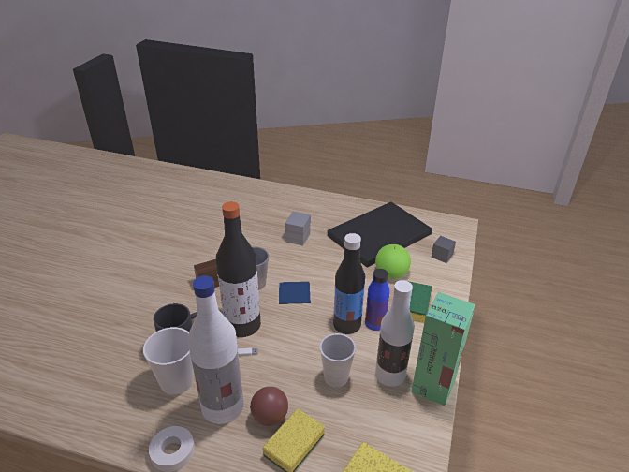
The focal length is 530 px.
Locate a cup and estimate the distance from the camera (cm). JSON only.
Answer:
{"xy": [169, 351], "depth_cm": 101.2}

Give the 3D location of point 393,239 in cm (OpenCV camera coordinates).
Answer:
(20.1, 0.9, 133.9)

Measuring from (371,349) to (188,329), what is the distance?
364 millimetres

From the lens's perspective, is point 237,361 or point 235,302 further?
point 235,302

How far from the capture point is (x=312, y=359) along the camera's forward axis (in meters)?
1.060

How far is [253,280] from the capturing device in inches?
40.67

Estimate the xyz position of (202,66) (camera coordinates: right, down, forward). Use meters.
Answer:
(-0.407, -0.617, 1.960)

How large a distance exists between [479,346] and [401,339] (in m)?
1.077

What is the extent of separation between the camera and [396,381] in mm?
999

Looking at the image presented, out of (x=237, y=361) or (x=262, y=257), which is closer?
(x=237, y=361)

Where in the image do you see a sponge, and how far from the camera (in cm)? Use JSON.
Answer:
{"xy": [293, 441], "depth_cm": 88.8}

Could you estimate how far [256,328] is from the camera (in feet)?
3.652

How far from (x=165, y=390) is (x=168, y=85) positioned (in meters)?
1.395

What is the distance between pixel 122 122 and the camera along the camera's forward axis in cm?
232.6

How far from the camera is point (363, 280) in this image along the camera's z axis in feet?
3.410

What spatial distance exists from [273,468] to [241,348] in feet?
0.856

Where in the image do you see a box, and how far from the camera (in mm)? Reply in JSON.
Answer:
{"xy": [442, 346], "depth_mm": 893}

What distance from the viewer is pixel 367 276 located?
125.7cm

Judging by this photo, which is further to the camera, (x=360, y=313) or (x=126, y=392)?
(x=360, y=313)

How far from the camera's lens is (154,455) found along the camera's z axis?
2.878 ft

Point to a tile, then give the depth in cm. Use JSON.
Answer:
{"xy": [294, 292], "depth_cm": 120.8}
